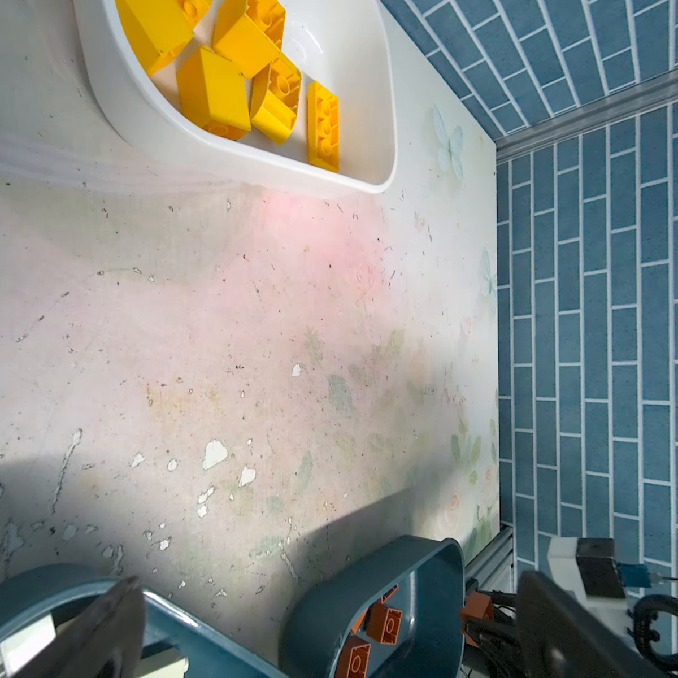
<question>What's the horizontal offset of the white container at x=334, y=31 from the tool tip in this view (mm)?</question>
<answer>9 mm to the right</answer>
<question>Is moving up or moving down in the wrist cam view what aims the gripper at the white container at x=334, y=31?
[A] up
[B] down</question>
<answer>A</answer>
